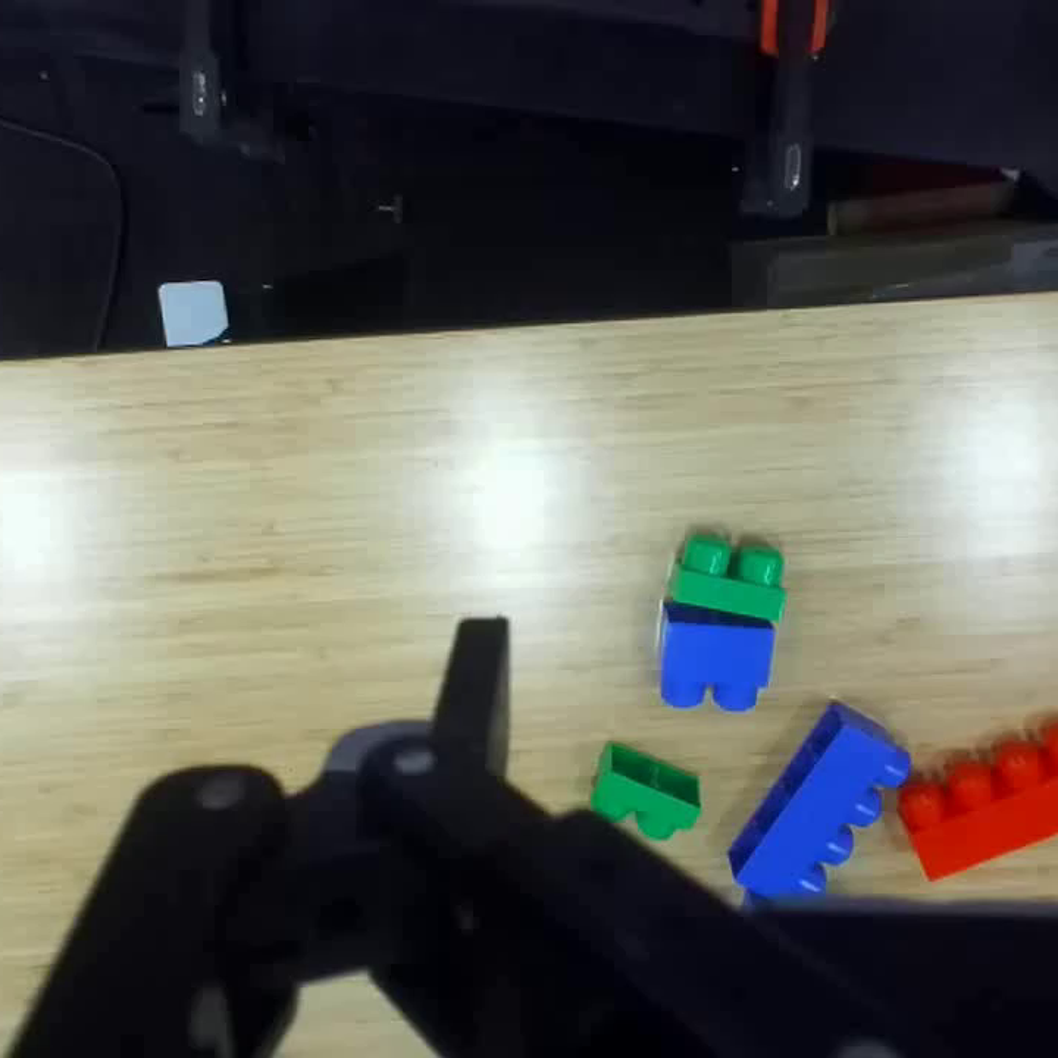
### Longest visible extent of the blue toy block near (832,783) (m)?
around 0.136 meters

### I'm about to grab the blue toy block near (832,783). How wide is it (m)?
around 0.058 meters

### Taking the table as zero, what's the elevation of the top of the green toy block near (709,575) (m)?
around 0.036 meters

